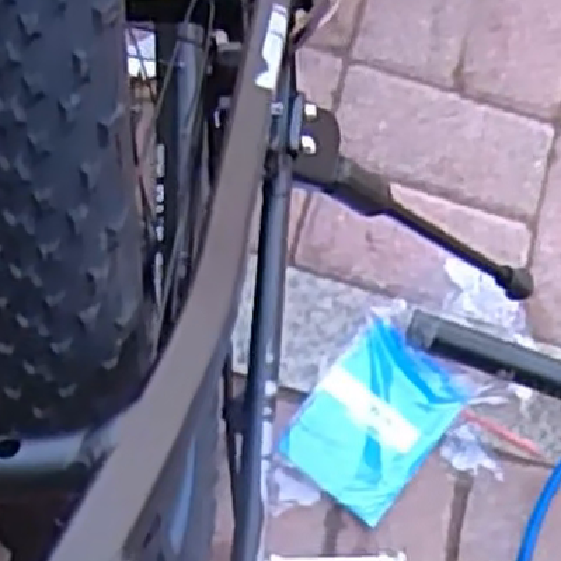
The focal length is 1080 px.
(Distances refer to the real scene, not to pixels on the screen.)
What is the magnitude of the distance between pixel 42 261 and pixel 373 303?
655 millimetres

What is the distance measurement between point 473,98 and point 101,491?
77.5cm

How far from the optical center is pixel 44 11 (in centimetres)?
25.5

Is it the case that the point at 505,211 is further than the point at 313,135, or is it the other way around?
the point at 505,211

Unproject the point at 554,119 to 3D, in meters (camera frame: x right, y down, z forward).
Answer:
(0.247, -0.145, 0.962)

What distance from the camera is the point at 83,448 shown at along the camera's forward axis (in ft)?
0.847

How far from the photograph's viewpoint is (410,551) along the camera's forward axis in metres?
0.881

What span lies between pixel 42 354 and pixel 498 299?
661mm

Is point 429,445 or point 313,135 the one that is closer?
point 313,135

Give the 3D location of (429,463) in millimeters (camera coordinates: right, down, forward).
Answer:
(123, 150, 895)

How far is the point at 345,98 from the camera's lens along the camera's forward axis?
0.946 meters

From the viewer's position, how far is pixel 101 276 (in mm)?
285

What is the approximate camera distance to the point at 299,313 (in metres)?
0.915

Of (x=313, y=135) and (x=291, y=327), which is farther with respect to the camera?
(x=291, y=327)

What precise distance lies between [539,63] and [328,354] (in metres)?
0.327

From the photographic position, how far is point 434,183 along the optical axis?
937mm

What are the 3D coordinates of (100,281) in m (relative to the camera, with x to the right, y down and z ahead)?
(-0.047, 0.000, 0.284)

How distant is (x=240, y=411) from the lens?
56.1 centimetres

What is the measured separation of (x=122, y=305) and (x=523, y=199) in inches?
27.77

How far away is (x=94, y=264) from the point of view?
0.924ft

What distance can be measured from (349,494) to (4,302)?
635 mm
